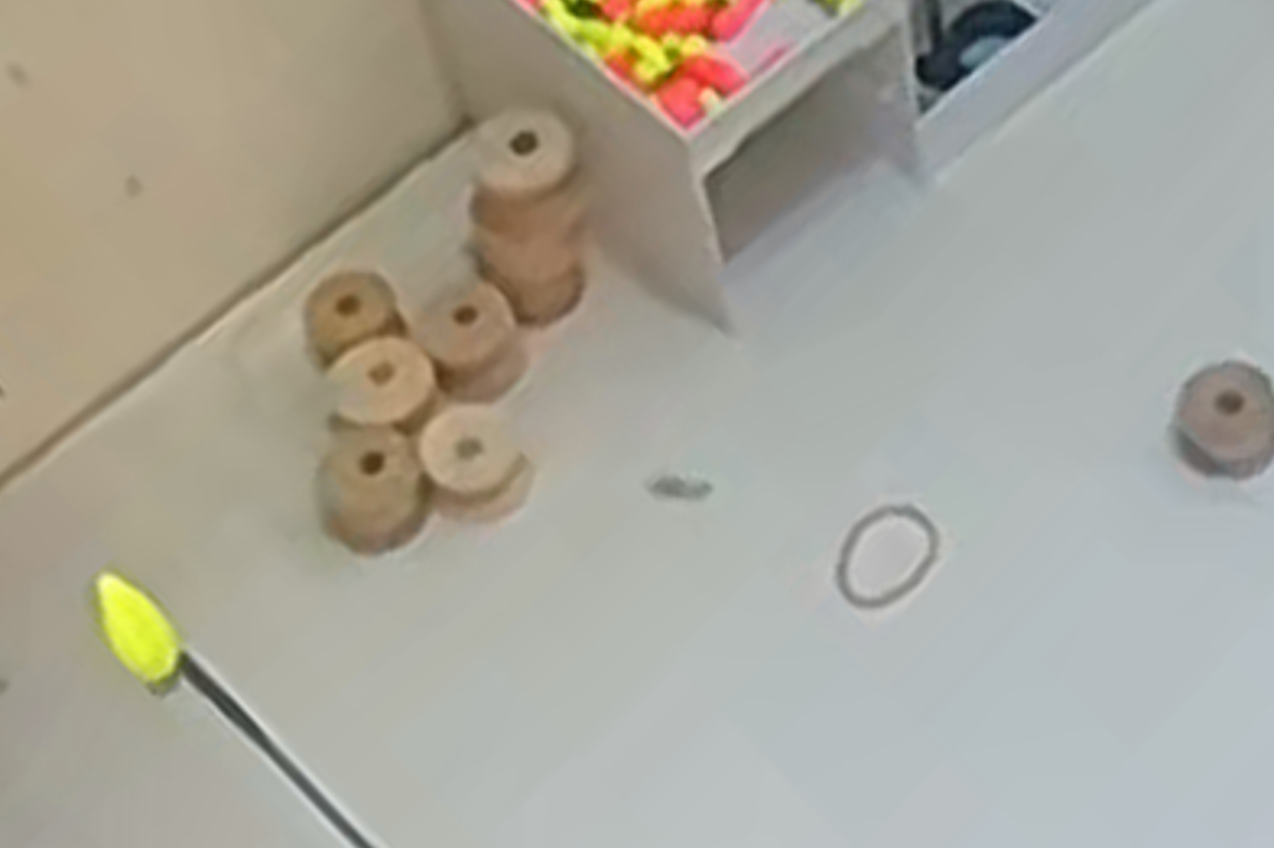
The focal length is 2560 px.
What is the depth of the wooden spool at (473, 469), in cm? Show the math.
Edge pixels: (473, 403), (473, 521)
True span ≈ 3.7 cm
Span in the image = 521 - 403 = 118 px
Distance = focal length × true span / span in the image = 2560 × 3.7 / 118 = 80.3 cm
